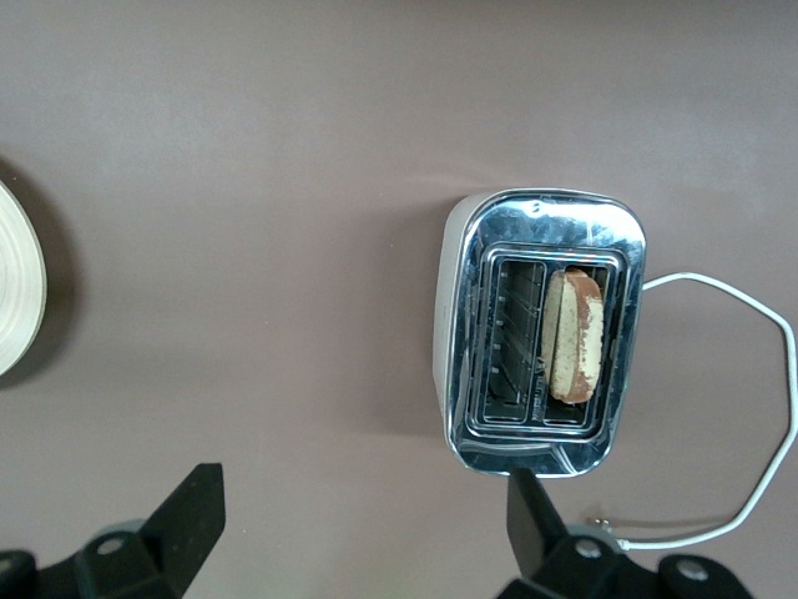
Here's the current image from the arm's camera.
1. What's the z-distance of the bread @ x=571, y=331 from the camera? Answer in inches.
approximately 14.4 inches
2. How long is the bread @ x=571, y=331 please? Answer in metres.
approximately 0.105 metres
